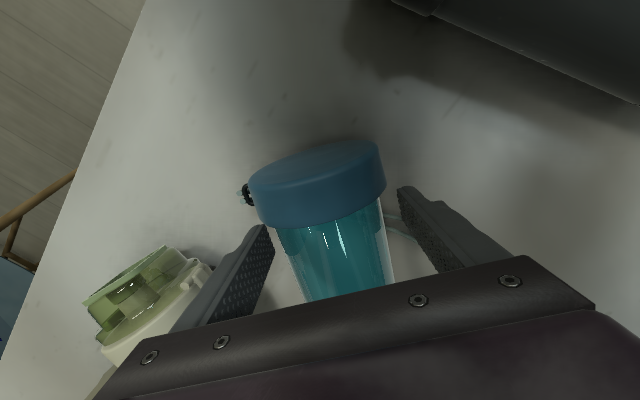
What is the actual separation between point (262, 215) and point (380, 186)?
0.064 meters

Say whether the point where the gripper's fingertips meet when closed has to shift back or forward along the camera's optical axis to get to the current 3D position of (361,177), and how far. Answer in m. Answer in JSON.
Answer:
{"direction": "back", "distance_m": 0.056}

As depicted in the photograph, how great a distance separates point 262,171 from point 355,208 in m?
0.065

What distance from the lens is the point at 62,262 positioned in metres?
0.232

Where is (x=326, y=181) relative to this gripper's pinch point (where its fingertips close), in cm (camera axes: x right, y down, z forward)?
(-0.6, -2.3, -6.3)

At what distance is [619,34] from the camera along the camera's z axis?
0.393 feet

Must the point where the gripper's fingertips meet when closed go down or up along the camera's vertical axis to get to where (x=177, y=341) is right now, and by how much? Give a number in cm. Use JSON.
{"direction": "down", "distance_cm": 2.4}

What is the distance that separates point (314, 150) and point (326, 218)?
0.066 meters

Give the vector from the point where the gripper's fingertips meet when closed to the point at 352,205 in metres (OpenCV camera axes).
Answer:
(0.006, -0.013, -0.056)

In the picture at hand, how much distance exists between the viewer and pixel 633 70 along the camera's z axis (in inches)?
5.16

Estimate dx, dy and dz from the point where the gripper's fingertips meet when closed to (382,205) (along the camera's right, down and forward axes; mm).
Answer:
(39, -11, 21)

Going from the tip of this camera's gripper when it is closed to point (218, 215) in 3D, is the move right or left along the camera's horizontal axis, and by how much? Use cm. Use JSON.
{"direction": "left", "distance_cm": 8.9}

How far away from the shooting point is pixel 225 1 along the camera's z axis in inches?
6.66

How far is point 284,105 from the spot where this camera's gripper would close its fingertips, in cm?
8.7

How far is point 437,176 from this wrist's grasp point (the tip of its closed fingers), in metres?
0.085

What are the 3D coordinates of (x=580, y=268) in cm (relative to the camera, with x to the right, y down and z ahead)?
(20.9, 5.5, 21.7)

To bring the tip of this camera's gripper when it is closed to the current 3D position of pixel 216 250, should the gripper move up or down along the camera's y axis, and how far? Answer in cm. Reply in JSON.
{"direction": "down", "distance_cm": 2.7}

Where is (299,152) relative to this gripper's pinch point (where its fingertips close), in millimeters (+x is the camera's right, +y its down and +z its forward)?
(-23, -48, 2)

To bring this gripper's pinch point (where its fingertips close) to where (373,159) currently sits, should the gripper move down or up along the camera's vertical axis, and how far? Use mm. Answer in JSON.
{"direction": "up", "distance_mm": 35}

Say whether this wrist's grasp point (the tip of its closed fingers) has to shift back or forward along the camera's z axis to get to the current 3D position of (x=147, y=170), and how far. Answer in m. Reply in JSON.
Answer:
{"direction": "forward", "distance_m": 0.019}
